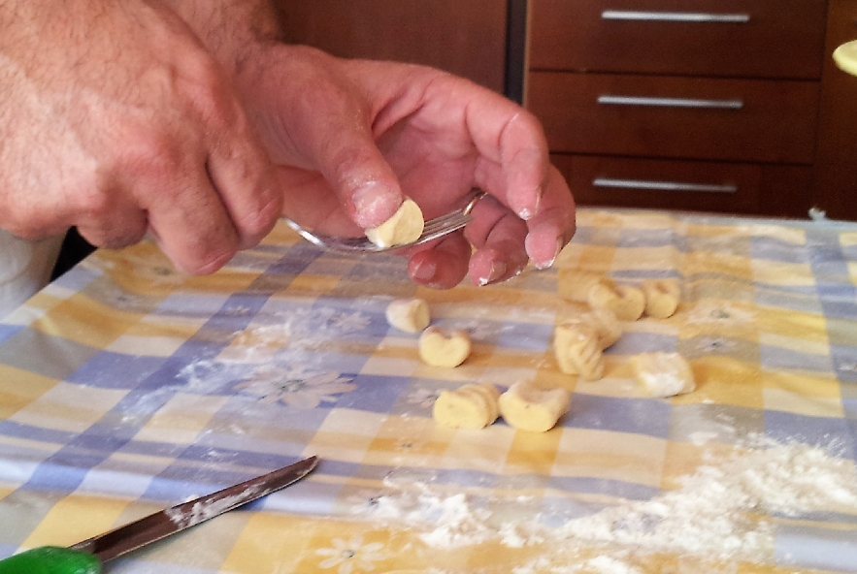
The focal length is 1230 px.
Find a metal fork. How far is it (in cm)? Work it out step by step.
Position in the image: (369, 246)
Opposite edges: (305, 239), (472, 219)
Size in the image = √((472 − 305)² + (239 − 219)²) = 168 px
Actual size ≈ 8.9 cm
Depth = focal length × actual size / size in the image = 1230 × 8.9 / 168 = 65.2 cm
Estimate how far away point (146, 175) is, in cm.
52.0
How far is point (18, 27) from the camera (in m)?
0.508
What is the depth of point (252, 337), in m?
0.715
